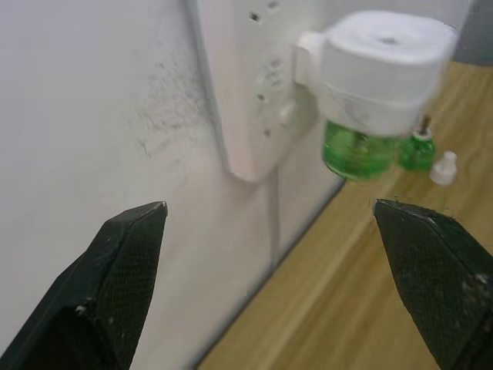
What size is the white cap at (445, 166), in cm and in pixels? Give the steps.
Actual size ≈ 4.7 cm
Edge pixels: (437, 184), (453, 152)
Size in pixels = √((453 − 437)² + (184 − 152)²) = 36 px
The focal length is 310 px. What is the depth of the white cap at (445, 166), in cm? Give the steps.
Depth = focal length × actual size / size in pixels = 310 × 4.7 / 36 = 40.5 cm
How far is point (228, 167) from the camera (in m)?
0.204
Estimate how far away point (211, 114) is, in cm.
17.9
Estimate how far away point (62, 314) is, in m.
0.055
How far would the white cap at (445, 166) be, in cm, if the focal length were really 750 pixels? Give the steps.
Depth = focal length × actual size / size in pixels = 750 × 4.7 / 36 = 97.9 cm
